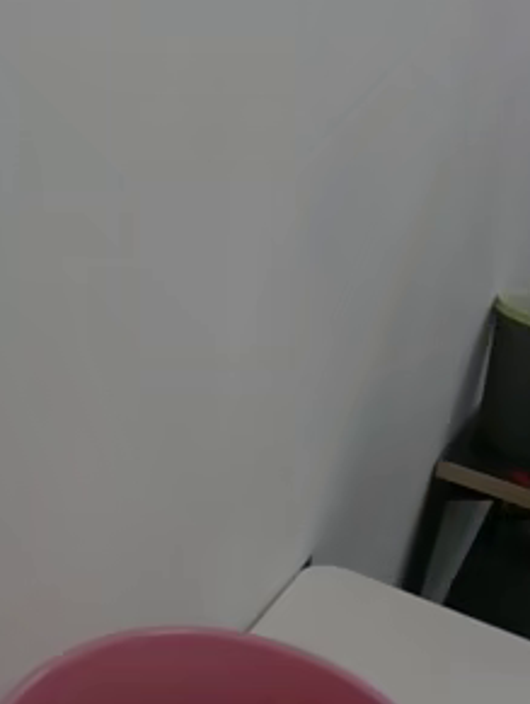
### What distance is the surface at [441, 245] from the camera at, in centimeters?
104.3 cm

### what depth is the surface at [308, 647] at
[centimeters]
76.5 cm

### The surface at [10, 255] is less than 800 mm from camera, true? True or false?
true

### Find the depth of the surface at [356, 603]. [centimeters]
83.8 cm

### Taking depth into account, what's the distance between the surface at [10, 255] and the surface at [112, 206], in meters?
0.067 m

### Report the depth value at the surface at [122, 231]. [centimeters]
40.9 cm

